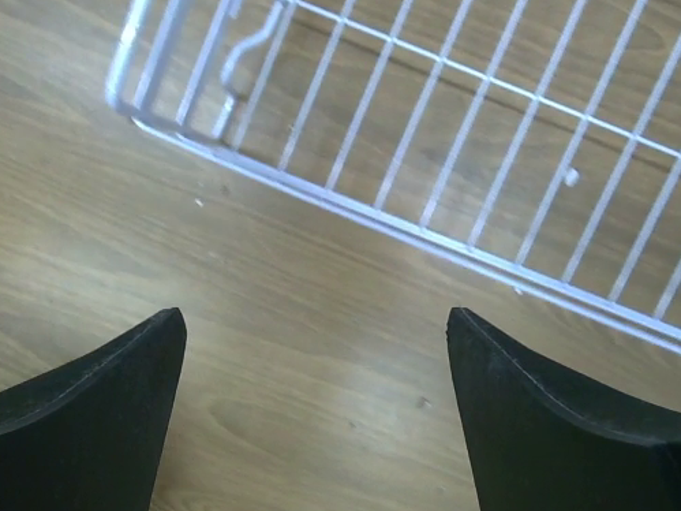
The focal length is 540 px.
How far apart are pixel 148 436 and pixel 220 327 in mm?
222

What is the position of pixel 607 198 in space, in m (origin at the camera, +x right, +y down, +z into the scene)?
(0.159, -0.034, 0.318)

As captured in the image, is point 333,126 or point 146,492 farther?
point 333,126

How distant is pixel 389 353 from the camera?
13.26 inches

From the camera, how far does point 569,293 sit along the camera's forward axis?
0.326 meters

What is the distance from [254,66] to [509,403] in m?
0.274

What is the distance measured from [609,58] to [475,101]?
3.16 inches

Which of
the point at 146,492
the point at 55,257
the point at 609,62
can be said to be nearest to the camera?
the point at 146,492

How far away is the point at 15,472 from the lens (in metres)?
0.071

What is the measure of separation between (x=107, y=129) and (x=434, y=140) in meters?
0.201

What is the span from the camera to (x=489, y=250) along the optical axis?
326 mm

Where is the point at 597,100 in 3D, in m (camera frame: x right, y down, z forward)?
(0.150, -0.090, 0.311)

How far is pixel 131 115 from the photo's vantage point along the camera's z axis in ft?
1.067

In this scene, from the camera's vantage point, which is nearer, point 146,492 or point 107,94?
point 146,492

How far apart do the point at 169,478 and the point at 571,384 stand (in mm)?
331

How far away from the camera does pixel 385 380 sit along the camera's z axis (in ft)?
1.112

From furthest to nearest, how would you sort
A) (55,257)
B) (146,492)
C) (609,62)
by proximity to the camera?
(55,257)
(609,62)
(146,492)

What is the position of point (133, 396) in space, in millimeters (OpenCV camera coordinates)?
(-44, 30, 112)

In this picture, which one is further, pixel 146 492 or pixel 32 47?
pixel 32 47

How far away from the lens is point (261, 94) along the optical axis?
320mm

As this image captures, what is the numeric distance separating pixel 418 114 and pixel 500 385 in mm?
241

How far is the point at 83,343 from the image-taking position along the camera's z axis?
0.346 metres

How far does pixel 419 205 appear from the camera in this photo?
1.063 ft
